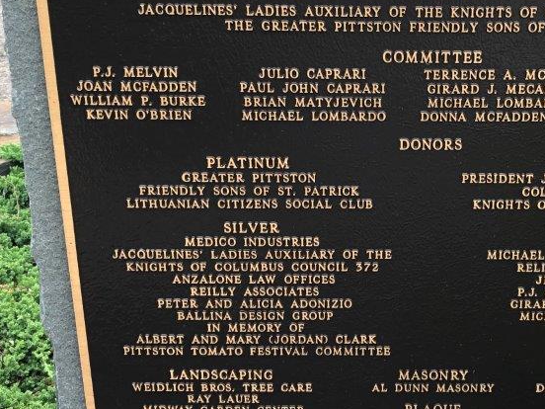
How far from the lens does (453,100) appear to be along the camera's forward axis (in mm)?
2399

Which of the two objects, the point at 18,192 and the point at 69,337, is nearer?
the point at 69,337

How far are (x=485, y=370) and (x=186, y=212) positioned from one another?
35.3 inches

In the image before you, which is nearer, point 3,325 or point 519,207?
point 519,207

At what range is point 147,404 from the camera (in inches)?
110

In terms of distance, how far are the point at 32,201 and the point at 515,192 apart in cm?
122

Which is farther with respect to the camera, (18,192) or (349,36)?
(18,192)

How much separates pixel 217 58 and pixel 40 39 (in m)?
0.41

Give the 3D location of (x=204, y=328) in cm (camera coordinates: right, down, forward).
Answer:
(-17, 33, 272)

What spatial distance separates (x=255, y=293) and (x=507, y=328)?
673 millimetres

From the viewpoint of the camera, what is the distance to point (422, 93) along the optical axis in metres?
2.40

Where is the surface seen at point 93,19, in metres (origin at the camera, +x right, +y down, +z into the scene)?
(-0.42, -0.44, 2.40)

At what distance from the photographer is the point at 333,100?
243 centimetres

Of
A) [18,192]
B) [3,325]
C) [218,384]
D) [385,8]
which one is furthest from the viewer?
[18,192]

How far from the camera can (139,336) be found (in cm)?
274

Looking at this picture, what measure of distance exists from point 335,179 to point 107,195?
1.87 feet

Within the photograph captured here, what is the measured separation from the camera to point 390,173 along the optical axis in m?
2.49

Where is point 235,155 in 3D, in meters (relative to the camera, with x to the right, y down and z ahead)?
(-0.09, -0.12, 2.52)

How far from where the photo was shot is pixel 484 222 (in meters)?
2.52

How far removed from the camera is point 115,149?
8.31 feet

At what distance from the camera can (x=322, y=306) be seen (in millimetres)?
2664

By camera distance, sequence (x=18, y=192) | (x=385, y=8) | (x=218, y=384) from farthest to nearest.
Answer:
(x=18, y=192), (x=218, y=384), (x=385, y=8)

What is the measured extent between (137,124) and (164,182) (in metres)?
0.16
